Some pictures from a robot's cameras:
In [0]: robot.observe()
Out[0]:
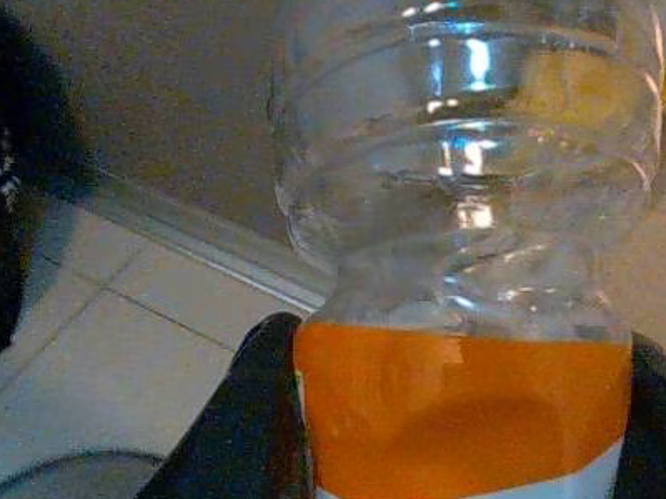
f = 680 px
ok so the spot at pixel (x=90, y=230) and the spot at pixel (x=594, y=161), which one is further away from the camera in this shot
spot at pixel (x=90, y=230)
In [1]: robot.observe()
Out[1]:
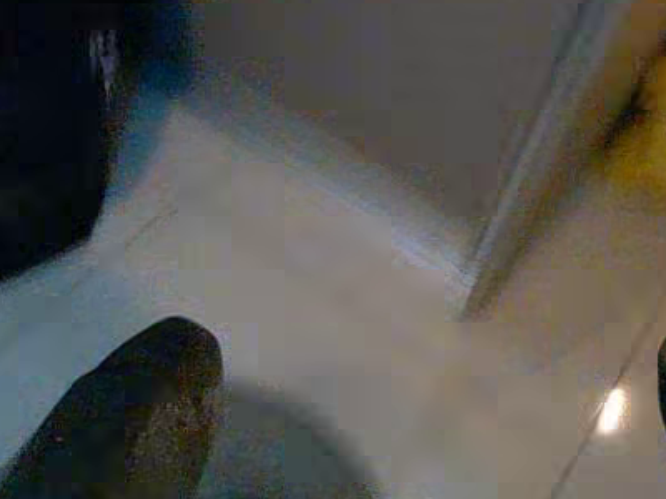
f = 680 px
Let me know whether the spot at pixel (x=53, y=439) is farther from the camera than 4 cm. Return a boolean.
true
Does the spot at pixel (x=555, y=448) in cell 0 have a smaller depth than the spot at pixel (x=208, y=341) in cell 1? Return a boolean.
true
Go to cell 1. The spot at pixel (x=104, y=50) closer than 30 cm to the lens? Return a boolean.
false
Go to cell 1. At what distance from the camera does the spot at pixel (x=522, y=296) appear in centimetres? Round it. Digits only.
78
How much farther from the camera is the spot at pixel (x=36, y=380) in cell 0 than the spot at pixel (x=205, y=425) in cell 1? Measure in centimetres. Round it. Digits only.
78
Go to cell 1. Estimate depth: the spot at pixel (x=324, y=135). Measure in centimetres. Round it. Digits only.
86
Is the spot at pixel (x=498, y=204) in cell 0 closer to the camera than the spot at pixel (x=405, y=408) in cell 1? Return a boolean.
true
